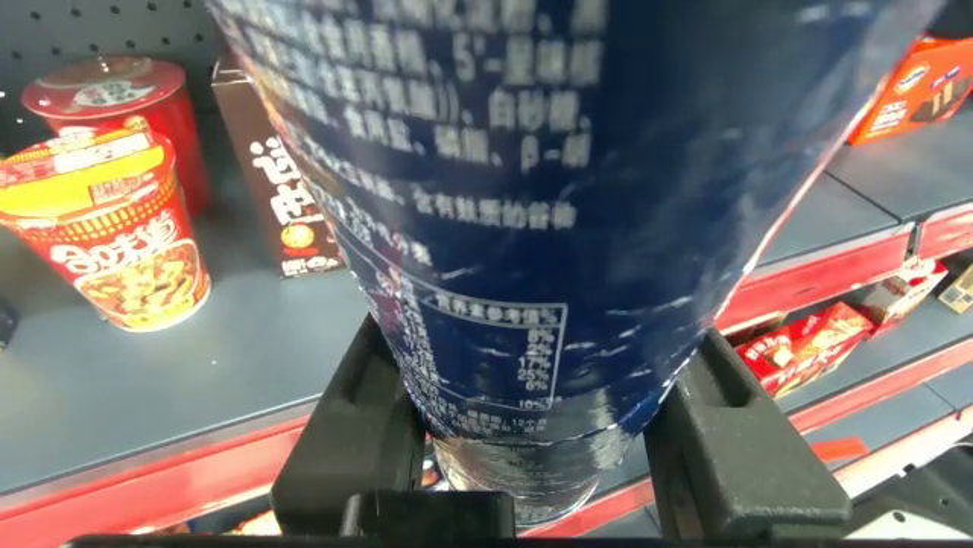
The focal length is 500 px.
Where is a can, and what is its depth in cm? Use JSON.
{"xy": [93, 206], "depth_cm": 25.5}
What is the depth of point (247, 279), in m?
0.363
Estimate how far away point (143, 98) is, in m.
0.336
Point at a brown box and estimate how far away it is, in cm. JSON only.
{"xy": [292, 215], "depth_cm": 32.8}
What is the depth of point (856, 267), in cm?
47.0
